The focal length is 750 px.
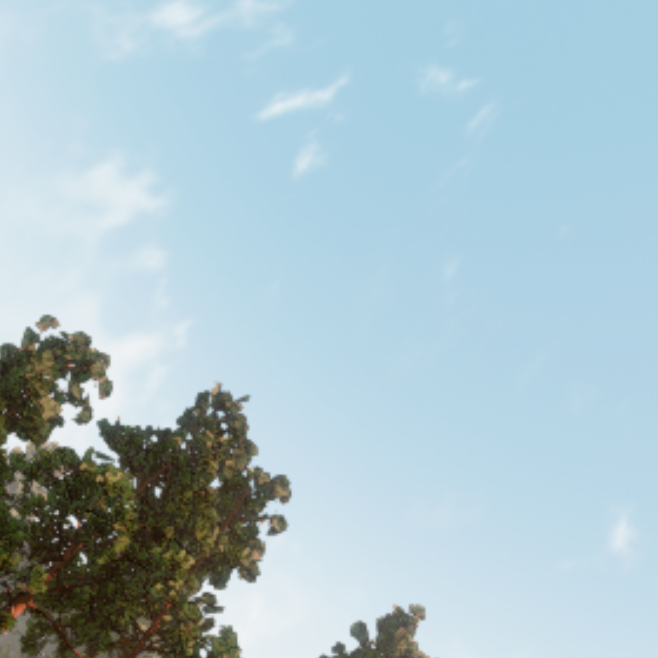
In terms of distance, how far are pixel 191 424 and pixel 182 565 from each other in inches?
462

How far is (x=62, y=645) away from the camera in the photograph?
40.4m

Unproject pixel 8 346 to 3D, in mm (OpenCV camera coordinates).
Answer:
(-17991, 1298, 41125)

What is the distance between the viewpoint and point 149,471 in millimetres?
45099

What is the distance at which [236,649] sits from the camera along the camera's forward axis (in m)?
42.3

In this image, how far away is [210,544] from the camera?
4326 centimetres

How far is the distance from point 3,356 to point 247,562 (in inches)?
806

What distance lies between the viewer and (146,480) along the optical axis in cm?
4525

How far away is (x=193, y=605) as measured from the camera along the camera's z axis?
135ft

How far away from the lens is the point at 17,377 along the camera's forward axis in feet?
132

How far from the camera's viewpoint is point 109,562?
133 feet

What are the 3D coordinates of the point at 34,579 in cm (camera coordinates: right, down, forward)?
(-1472, 1259, 3510)

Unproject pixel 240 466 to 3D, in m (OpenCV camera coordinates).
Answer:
(-6.11, 9.64, 49.62)

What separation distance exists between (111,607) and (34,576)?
4.71m

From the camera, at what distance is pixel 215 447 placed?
5025cm
